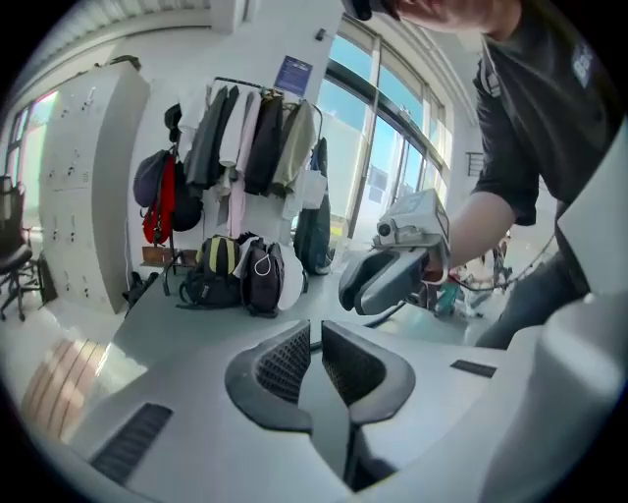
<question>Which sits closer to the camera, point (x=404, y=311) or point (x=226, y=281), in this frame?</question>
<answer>point (x=226, y=281)</answer>
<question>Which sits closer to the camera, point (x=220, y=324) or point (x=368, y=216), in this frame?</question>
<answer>point (x=220, y=324)</answer>
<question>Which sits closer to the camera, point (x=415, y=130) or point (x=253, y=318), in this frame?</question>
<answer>point (x=253, y=318)</answer>
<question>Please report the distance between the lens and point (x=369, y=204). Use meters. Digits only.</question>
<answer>2.27</answer>
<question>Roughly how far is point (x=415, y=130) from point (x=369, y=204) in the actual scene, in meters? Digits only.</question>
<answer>1.96</answer>
